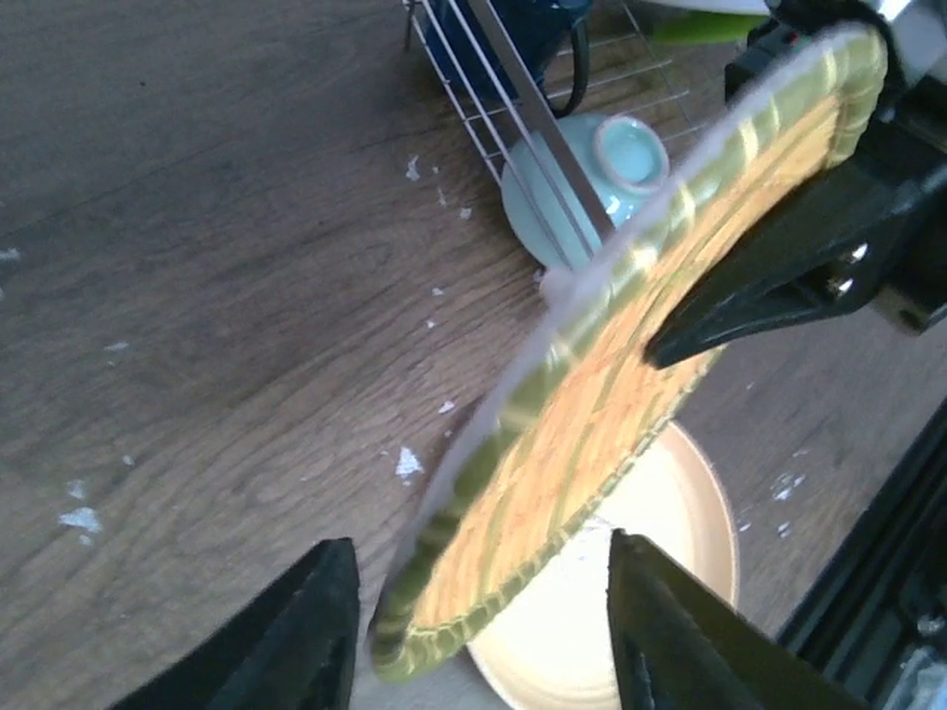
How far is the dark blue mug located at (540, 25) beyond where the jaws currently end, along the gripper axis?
0.316 meters in the pointing direction.
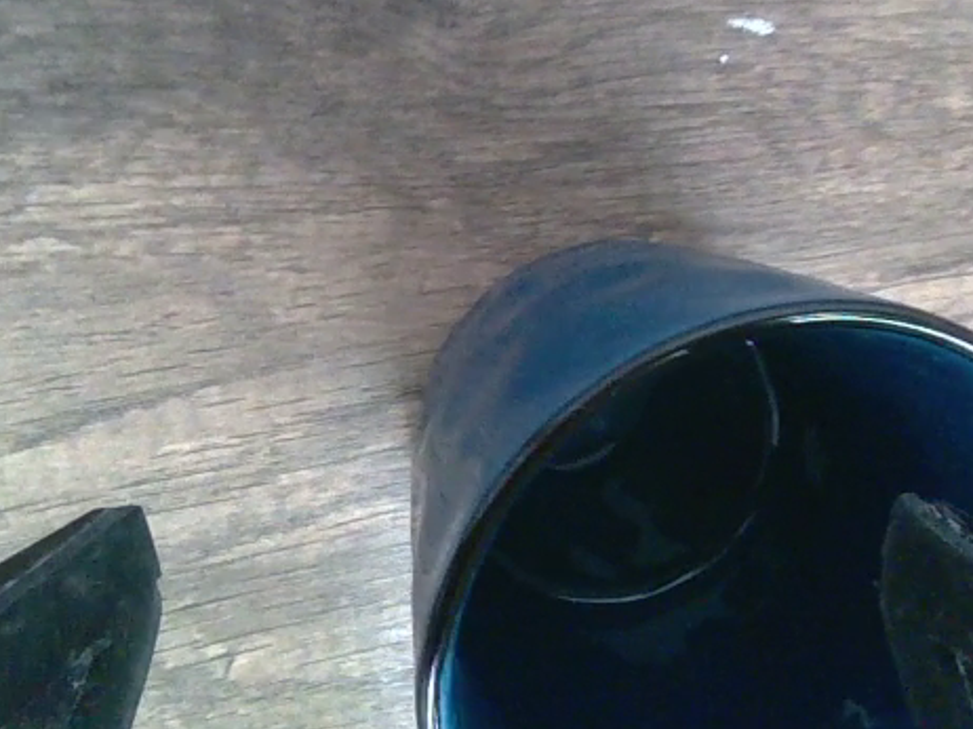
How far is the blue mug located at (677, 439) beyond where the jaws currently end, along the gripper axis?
0.073 meters in the pointing direction.
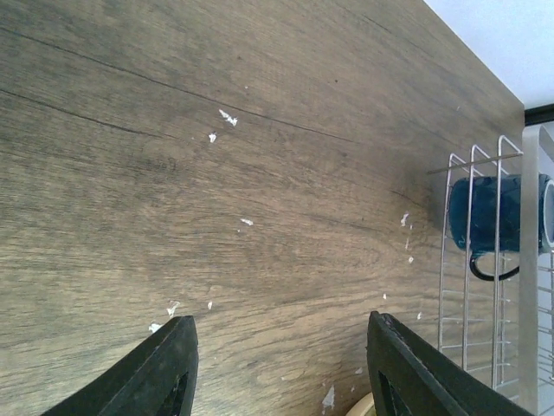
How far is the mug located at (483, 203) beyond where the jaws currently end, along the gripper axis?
0.256 meters in the pointing direction.
